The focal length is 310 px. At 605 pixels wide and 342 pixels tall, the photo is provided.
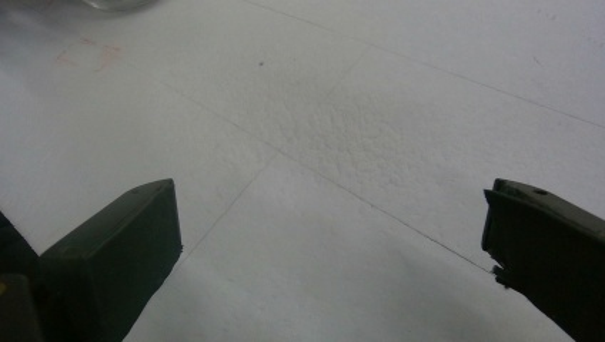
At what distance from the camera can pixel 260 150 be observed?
164 millimetres

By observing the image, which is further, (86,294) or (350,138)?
(350,138)

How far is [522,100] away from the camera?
161 mm

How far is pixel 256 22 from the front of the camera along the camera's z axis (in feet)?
0.716

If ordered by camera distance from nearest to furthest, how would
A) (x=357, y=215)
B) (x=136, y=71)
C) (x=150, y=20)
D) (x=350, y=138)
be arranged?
1. (x=357, y=215)
2. (x=350, y=138)
3. (x=136, y=71)
4. (x=150, y=20)

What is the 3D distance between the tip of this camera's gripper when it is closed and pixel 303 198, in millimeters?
37

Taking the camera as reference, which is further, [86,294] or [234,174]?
[234,174]

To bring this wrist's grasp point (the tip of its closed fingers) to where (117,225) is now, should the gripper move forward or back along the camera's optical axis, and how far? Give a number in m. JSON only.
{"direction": "back", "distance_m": 0.047}

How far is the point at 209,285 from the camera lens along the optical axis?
0.134m

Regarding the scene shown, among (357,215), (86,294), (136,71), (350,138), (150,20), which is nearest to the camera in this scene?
(86,294)

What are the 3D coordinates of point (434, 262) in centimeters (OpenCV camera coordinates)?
(5.5, 3.8, 12.7)

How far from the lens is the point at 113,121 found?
186 mm

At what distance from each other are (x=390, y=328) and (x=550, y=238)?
0.070m

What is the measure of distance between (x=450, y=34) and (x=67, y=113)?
24.4 centimetres

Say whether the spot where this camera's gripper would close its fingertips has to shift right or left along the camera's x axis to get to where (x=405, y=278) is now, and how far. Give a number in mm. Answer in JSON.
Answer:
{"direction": "right", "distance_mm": 33}

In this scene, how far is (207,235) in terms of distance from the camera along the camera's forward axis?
0.144 metres

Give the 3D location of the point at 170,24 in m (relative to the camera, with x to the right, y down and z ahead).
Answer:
(-0.097, -0.108, 0.229)

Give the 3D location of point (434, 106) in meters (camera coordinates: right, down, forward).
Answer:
(0.071, -0.034, 0.165)

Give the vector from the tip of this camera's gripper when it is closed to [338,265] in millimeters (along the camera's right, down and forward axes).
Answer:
(7, 34, 19)

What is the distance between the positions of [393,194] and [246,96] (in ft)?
0.334

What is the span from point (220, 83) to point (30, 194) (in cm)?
12.0

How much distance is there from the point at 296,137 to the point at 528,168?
0.366 feet

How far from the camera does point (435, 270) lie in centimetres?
12.6

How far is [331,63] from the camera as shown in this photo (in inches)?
7.47

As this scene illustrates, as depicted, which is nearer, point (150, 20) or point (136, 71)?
point (136, 71)

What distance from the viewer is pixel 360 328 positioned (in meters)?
0.119

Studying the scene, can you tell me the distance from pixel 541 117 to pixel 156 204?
0.585ft
